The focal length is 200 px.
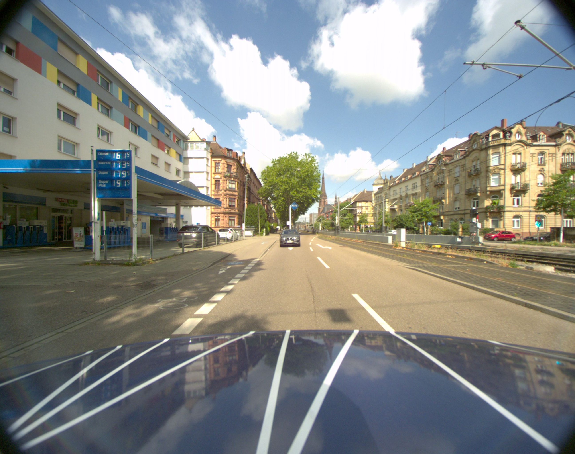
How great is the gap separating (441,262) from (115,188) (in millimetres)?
13853

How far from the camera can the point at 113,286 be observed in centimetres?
565

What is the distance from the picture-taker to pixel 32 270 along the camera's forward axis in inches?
279

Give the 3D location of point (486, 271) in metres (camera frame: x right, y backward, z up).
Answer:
(7.21, -7.35, -1.52)

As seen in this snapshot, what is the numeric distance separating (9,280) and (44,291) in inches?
83.6

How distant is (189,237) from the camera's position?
37.2 ft

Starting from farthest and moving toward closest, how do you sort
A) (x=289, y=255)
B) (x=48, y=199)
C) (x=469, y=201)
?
(x=469, y=201) → (x=48, y=199) → (x=289, y=255)

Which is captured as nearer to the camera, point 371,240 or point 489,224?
point 371,240

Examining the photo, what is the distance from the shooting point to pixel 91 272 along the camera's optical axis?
6.81 meters

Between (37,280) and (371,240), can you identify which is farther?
(371,240)

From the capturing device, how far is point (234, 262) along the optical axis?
10.5m

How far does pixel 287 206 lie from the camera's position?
5552 cm

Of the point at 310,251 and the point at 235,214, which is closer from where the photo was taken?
the point at 310,251

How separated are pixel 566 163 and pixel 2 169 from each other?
224 feet

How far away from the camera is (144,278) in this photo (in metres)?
6.64

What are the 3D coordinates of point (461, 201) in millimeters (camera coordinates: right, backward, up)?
(35619, -41611, 5770)

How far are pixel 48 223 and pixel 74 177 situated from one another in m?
9.47

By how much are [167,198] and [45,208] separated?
343 inches

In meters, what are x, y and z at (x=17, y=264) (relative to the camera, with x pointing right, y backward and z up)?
(-11.60, -8.63, -1.49)

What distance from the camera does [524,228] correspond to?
34.7m

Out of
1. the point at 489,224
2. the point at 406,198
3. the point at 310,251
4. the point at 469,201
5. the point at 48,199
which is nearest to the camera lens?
the point at 310,251

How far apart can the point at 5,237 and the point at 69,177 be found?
29.7 feet

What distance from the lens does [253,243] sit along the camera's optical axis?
66.8 ft
